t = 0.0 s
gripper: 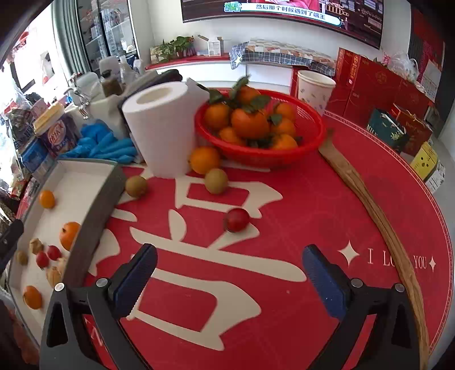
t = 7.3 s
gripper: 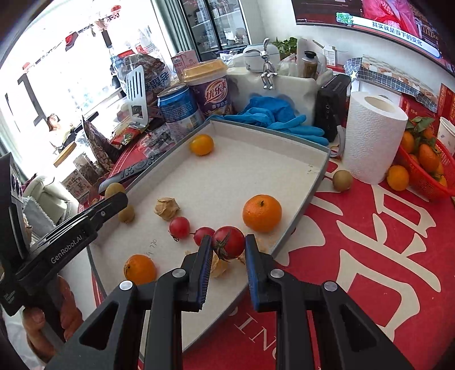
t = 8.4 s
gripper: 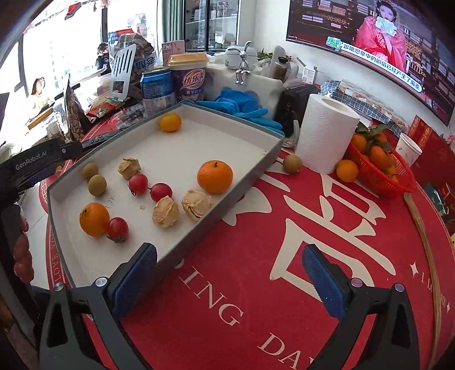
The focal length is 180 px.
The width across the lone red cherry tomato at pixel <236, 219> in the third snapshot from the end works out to 2.4 cm.
